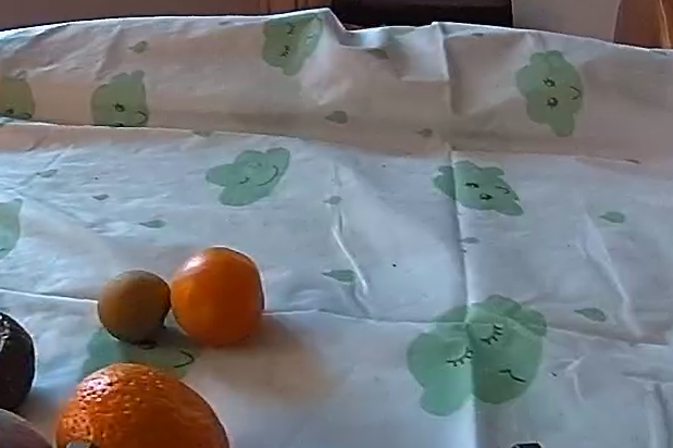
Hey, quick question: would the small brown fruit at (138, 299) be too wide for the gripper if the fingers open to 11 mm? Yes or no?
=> yes
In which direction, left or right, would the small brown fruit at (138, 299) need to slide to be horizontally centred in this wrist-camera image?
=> right
